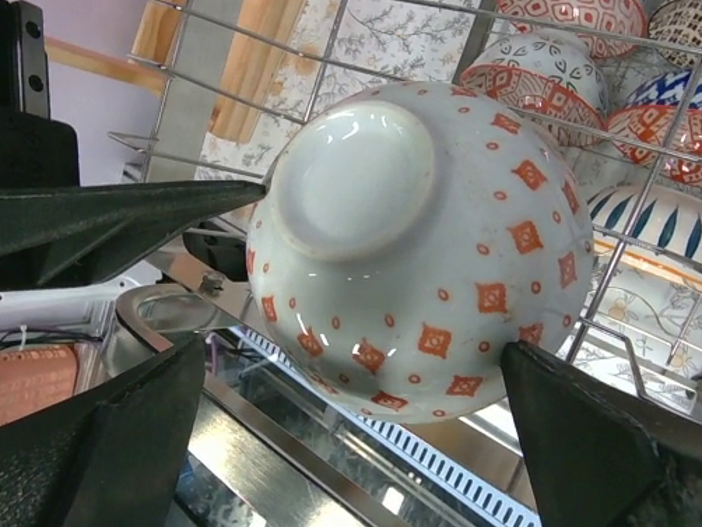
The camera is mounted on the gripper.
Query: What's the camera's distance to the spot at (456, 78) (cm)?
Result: 54.8 centimeters
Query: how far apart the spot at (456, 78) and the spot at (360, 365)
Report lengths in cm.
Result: 46.6 centimeters
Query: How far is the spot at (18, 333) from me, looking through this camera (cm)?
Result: 85.4 centimeters
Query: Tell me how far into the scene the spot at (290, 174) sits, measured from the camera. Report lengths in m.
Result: 0.151 meters
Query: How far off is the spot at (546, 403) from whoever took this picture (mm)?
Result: 118 millimeters
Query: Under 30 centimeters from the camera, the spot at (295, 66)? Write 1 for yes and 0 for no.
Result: 0
